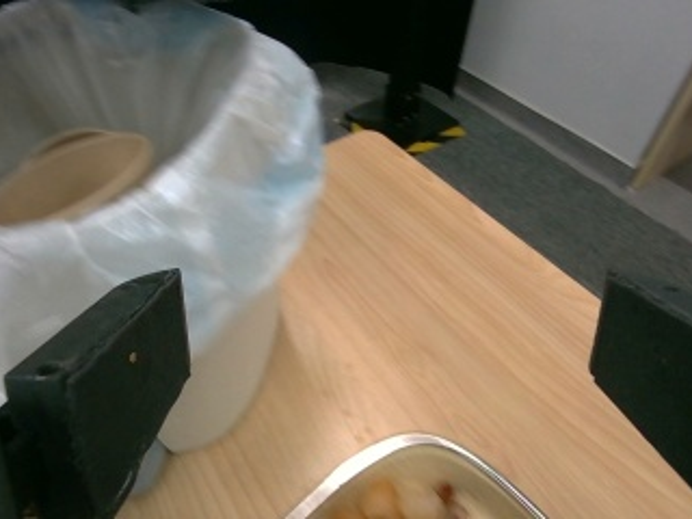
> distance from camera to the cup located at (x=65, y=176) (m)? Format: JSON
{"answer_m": 0.292}
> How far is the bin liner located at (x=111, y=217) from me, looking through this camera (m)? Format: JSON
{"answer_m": 0.168}
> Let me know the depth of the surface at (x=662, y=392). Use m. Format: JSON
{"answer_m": 0.076}
